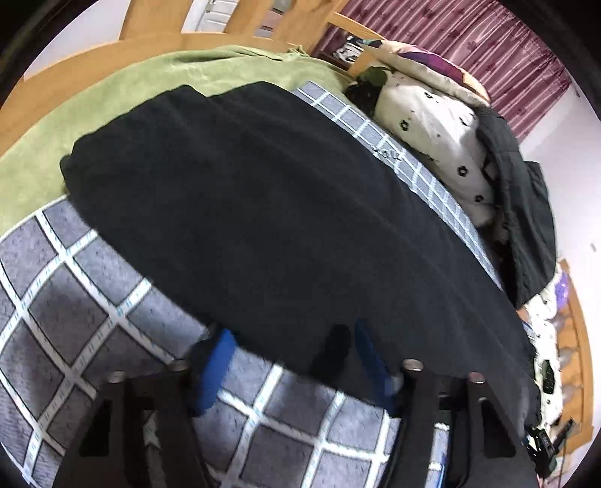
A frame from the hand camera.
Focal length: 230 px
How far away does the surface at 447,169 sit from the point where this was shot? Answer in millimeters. approximately 419mm
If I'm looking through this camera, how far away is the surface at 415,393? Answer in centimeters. approximately 5.9cm
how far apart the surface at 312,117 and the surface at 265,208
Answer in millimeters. approximately 193mm
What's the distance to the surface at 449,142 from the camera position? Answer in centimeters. approximately 37.3cm
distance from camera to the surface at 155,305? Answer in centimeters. approximately 9.4cm
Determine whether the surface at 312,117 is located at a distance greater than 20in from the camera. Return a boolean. false
